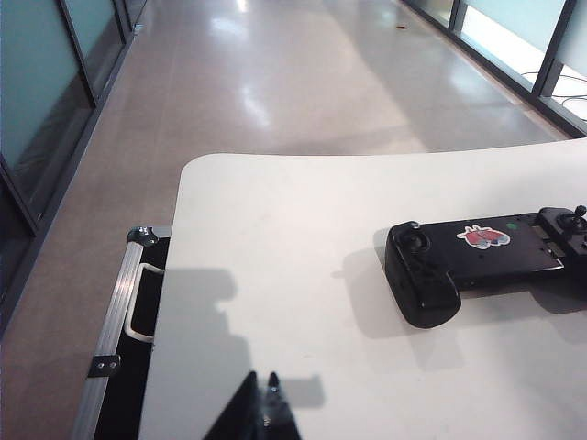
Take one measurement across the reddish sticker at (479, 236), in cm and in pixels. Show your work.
True size ≈ 4.6 cm
Endpoints: (461, 233), (508, 243)
Apparent size = sqrt((508 - 461)^2 + (243 - 233)^2) = 48 px
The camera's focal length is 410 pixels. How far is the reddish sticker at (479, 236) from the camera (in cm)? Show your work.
Depth = focal length * true size / apparent size = 410 * 4.6 / 48 = 39.3 cm
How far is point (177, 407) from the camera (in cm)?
31.6
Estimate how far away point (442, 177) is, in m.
0.551
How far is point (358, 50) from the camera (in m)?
2.870
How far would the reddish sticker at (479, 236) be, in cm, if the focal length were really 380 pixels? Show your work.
Depth = focal length * true size / apparent size = 380 * 4.6 / 48 = 36.4 cm
